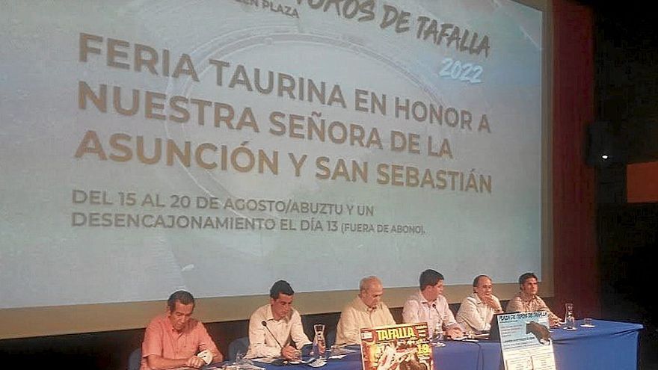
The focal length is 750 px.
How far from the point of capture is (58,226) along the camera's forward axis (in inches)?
130

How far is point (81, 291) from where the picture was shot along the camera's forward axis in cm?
339

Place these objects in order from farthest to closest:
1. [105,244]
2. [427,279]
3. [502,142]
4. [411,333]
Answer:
[502,142] → [427,279] → [105,244] → [411,333]

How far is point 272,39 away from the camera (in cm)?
399

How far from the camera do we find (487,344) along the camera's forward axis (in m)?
3.47

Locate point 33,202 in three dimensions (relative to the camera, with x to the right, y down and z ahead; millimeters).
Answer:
(-1269, 77, 3238)

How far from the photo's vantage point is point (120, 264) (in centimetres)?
349

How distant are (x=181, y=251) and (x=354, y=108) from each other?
4.39 feet

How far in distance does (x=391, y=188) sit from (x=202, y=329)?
1.67 m

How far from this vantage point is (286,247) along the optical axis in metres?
4.05

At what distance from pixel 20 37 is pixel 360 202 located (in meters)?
2.03

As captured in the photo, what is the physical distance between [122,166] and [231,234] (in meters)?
0.68

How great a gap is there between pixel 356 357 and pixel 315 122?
150 cm

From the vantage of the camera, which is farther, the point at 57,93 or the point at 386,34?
the point at 386,34

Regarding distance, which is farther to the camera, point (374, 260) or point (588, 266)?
point (588, 266)

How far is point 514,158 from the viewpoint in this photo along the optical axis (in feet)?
17.3

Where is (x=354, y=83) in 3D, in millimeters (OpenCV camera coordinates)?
(149, -588, 4359)

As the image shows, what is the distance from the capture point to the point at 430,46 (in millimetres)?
4754

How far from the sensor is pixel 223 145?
3.81 meters

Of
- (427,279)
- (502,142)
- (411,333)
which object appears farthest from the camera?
(502,142)

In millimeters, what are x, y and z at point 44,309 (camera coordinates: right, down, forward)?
(-1245, 543, 3303)

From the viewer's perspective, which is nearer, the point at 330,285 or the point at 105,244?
the point at 105,244

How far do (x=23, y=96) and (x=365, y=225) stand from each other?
201cm
